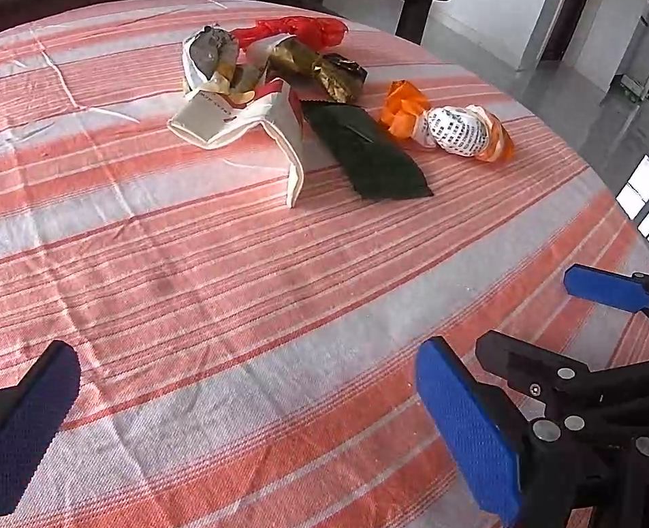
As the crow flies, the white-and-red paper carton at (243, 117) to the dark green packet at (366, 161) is 0.08 metres.
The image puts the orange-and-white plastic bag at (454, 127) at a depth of 0.25 metres.
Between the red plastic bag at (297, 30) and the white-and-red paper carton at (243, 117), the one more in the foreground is the white-and-red paper carton.
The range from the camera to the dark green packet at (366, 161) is 0.23 metres.
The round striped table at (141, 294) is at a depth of 0.15 metres.
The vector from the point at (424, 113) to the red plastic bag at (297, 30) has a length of 0.13 metres.
